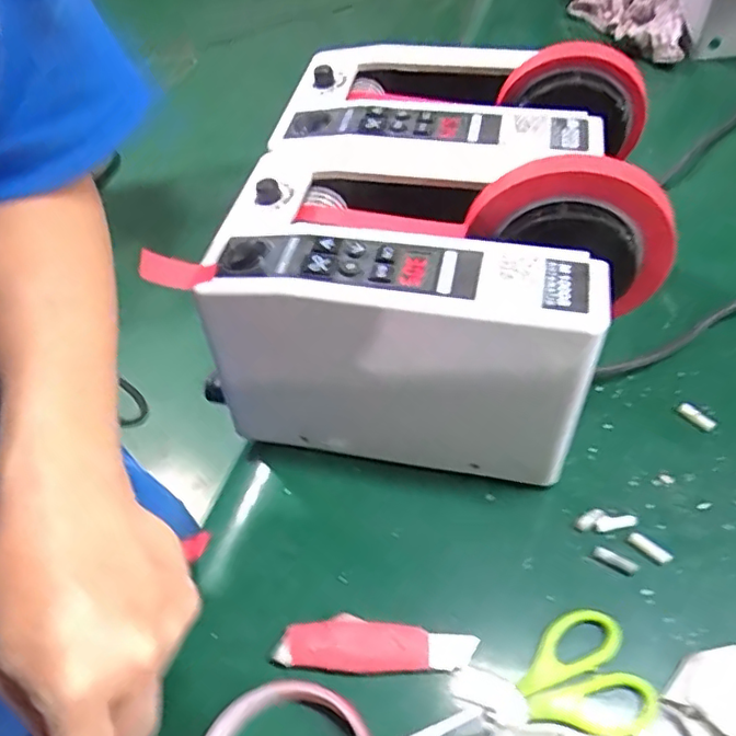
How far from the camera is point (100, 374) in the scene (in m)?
0.270

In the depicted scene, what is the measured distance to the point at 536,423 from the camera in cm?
32.8

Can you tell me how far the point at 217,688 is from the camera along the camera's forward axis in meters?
0.338

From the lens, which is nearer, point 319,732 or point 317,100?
point 319,732

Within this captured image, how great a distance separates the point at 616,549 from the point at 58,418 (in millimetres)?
304

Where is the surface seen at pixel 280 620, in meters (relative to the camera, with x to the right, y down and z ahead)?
(-0.049, 0.142, 0.357)

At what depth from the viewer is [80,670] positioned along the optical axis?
0.663 feet

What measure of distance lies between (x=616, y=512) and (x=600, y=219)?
0.176 m

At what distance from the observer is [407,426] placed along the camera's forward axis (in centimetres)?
37.0

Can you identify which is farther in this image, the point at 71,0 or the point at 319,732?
the point at 319,732

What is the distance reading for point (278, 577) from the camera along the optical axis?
1.227 ft

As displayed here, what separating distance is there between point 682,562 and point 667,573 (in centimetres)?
1.2

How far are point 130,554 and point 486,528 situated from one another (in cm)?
22.1

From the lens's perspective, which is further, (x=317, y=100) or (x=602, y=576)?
(x=317, y=100)

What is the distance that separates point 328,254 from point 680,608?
0.269 m

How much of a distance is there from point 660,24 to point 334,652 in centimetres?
78.4

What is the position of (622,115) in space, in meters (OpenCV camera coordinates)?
(0.172, -0.171, 0.430)

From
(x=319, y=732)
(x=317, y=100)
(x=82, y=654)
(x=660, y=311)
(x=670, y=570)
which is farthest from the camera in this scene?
(x=660, y=311)

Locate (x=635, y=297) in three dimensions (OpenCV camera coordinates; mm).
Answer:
(153, -40, 363)

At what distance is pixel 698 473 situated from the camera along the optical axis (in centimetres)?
39.9

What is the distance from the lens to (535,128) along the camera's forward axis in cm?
39.3

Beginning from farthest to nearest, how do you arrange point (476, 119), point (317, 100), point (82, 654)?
1. point (317, 100)
2. point (476, 119)
3. point (82, 654)

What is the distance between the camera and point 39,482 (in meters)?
0.229
